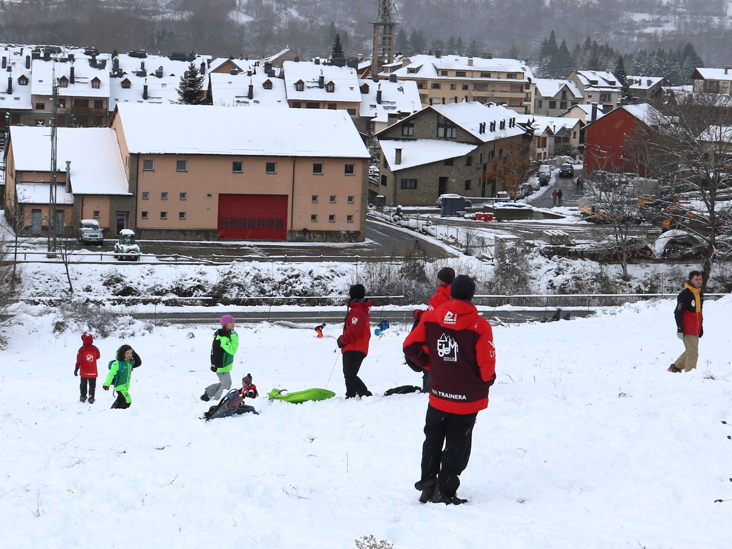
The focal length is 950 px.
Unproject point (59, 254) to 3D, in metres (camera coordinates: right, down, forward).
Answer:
(-15.08, -0.97, 46.05)

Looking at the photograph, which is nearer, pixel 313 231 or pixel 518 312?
pixel 518 312

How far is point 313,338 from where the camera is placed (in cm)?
3035

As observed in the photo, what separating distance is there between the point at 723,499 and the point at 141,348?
21683mm

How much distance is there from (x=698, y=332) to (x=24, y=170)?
47.6 meters

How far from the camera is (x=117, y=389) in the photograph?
16.1 m

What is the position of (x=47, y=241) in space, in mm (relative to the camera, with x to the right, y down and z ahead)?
(-17451, -1836, 51169)

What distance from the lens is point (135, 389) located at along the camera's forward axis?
18.7 metres

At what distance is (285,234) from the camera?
5704cm

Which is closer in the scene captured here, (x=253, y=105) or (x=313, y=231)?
(x=313, y=231)

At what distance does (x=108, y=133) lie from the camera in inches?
2415

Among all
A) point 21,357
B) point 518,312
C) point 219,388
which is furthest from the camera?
point 518,312

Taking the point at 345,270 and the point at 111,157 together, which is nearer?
the point at 345,270

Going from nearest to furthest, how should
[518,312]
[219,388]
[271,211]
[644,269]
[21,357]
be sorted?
[219,388], [21,357], [518,312], [644,269], [271,211]

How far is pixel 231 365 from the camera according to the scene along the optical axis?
1485 centimetres

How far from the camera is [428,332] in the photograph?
8.29m

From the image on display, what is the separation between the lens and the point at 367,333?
13959 millimetres

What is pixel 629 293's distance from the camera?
42.4m

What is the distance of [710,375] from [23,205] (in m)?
46.8

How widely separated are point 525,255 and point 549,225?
53.1ft

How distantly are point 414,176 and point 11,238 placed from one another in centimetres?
3400

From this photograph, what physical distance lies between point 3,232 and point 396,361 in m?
34.0

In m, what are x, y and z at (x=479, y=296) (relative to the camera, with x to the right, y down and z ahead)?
(4.70, 0.89, 40.22)
